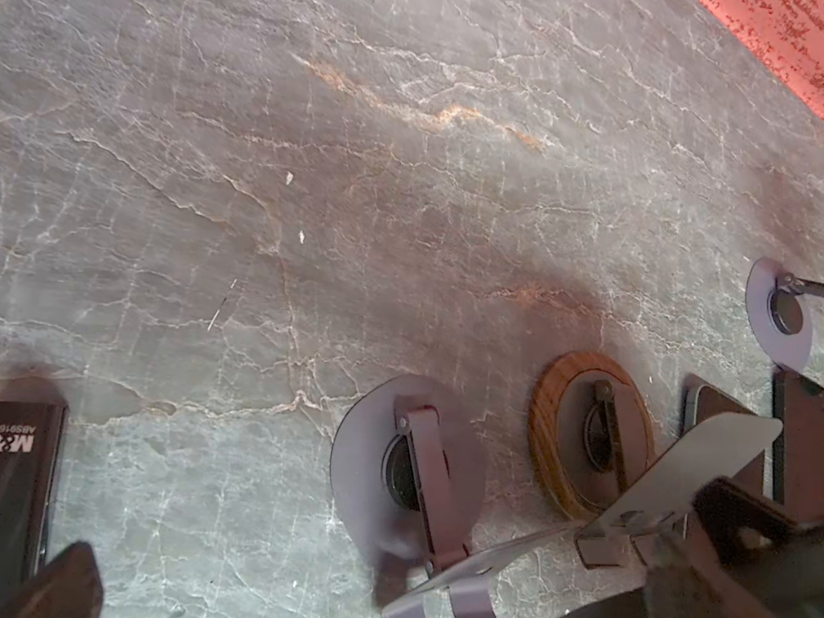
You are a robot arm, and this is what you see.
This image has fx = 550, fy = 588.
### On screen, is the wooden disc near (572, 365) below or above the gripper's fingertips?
Above

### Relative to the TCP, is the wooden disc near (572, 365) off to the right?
Yes

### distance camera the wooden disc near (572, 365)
323 millimetres

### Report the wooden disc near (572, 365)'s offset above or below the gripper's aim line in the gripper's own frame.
Down 111 millimetres

